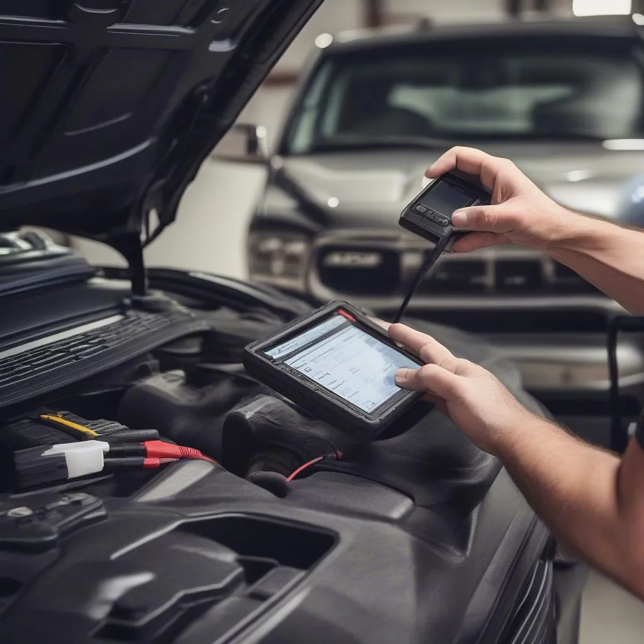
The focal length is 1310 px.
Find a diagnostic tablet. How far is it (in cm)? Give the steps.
Position in the image: (336, 369)
Endpoints: (253, 342), (417, 399)
Size in the image = √((417 − 253)² + (399 − 342)²) = 174 px
Physical size ≈ 19.1 cm
Depth = focal length × physical size ÷ size in the image = 1310 × 19.1 ÷ 174 = 143.8 cm
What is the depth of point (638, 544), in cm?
120.7
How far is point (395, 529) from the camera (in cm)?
128.0
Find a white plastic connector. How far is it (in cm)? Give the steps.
Position in the image: (81, 456)
Endpoints: (43, 455), (104, 457)
Size in the image = √((104 − 43)² + (457 − 455)²) = 61 px
Physical size ≈ 6.3 cm
Depth = focal length × physical size ÷ size in the image = 1310 × 6.3 ÷ 61 = 135.3 cm
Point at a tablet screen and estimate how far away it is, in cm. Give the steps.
Position in the image: (346, 362)
Endpoints: (287, 341), (400, 389)
Size in the image = √((400 − 287)² + (389 − 341)²) = 123 px
Physical size ≈ 13.8 cm
Depth = focal length × physical size ÷ size in the image = 1310 × 13.8 ÷ 123 = 147.0 cm
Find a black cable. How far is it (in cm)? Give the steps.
Position in the image: (422, 274)
Endpoints: (394, 322), (446, 235)
Size in the image = √((446 − 394)² + (322 − 235)²) = 101 px
Physical size ≈ 12.2 cm
Depth = focal length × physical size ÷ size in the image = 1310 × 12.2 ÷ 101 = 158.2 cm
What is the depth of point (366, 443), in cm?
142.3
